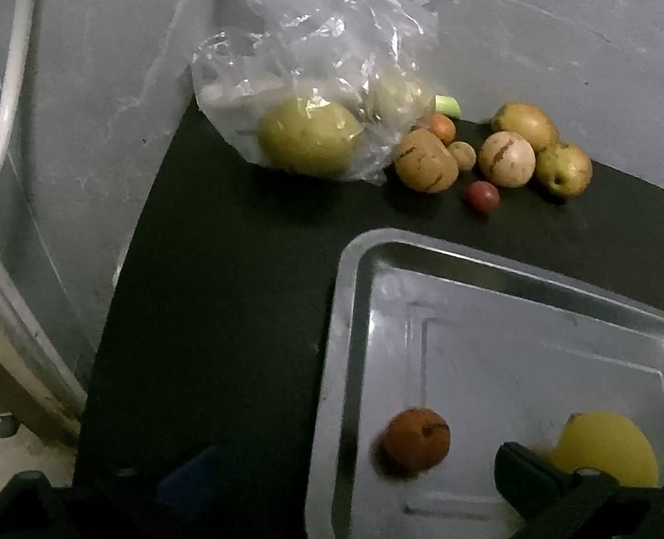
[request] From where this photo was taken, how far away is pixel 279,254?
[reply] 26.0 centimetres
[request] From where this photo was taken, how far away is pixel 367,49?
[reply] 26.5 centimetres
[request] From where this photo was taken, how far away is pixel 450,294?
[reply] 26.1 centimetres
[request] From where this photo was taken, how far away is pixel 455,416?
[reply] 21.0 centimetres
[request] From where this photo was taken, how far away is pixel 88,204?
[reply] 48.2 centimetres
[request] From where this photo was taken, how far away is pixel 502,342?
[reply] 24.6 centimetres
